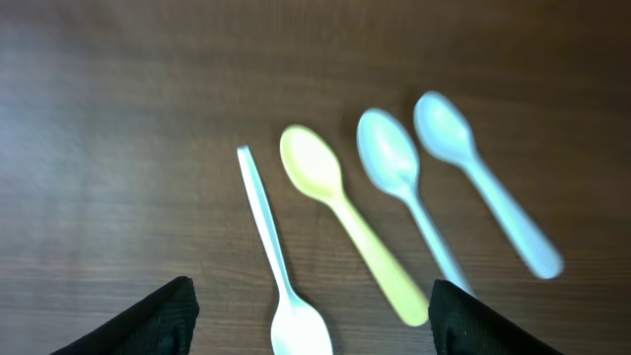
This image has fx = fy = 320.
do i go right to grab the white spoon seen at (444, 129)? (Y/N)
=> Y.
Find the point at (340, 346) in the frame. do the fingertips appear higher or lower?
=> Higher.
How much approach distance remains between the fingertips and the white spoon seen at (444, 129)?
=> 15 cm.
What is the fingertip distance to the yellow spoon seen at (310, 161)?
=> 13 cm.
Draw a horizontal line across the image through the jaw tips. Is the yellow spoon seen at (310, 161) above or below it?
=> Above.
